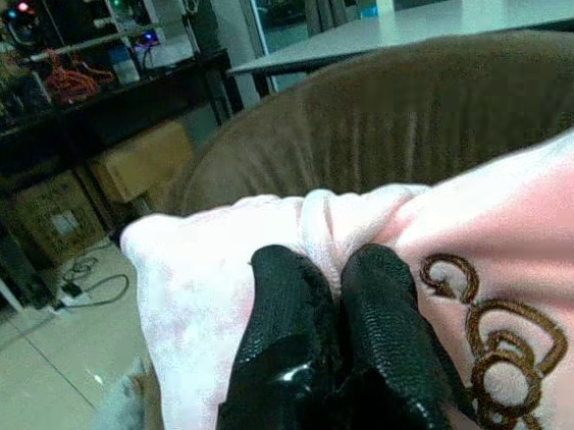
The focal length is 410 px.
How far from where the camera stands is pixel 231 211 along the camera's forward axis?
0.134 m

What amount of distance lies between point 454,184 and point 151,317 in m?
0.096

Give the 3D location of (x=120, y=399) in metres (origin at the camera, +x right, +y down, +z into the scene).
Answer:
(-0.282, 0.315, 0.703)

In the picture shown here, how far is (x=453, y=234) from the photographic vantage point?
9.7 cm

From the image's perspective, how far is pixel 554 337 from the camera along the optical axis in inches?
3.46

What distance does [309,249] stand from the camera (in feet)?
0.332

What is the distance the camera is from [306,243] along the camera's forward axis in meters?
0.103

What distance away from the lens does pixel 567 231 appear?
8.6 centimetres

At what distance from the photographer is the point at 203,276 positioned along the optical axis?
0.394 feet

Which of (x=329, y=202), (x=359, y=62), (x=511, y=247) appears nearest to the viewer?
(x=511, y=247)

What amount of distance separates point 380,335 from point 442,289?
0.042m

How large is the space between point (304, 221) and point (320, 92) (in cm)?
70.6

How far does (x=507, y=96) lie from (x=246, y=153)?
43.9 centimetres

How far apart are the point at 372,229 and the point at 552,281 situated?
0.041 meters

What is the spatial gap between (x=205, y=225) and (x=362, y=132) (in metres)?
0.625

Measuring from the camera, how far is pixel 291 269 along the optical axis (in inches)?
3.16

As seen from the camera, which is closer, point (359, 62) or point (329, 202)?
point (329, 202)

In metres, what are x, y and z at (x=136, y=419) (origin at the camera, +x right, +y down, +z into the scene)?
(-0.244, 0.330, 0.667)

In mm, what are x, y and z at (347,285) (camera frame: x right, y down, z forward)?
(12, 14, 82)

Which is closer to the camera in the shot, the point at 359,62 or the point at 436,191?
the point at 436,191

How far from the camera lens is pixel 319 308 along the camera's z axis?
0.070 m

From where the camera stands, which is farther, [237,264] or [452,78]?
[452,78]

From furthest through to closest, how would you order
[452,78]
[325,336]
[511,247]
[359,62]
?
[359,62] > [452,78] > [511,247] > [325,336]
